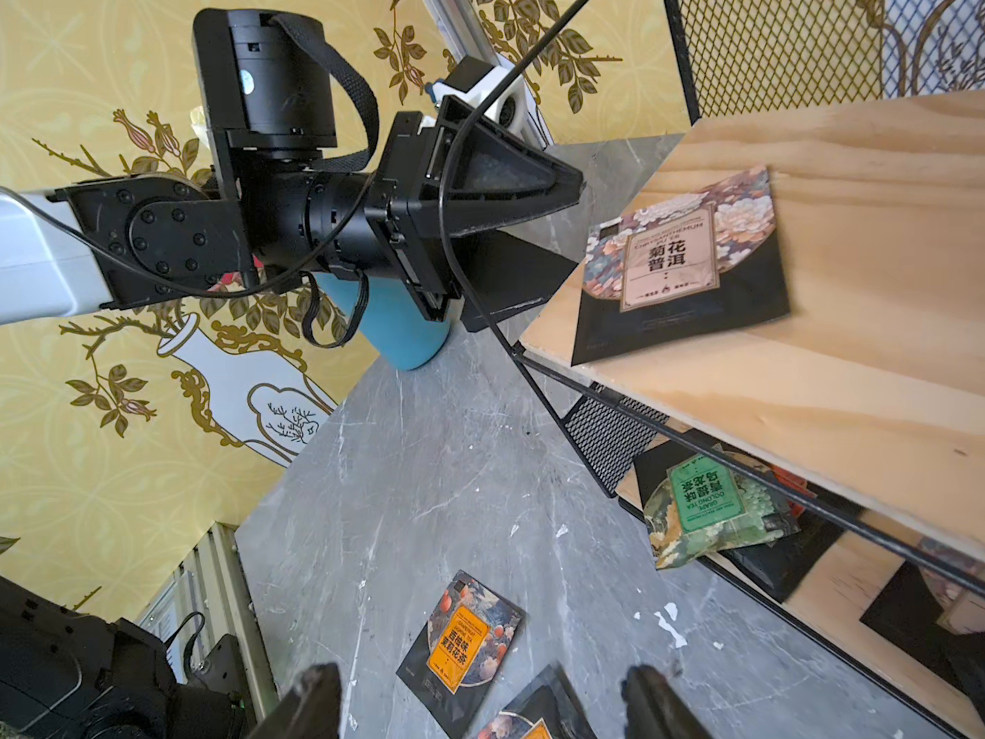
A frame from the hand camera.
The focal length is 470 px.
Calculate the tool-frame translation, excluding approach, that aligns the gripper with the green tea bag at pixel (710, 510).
right: 0.140 m and down: 0.082 m
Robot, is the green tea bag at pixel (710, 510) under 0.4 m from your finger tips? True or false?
true
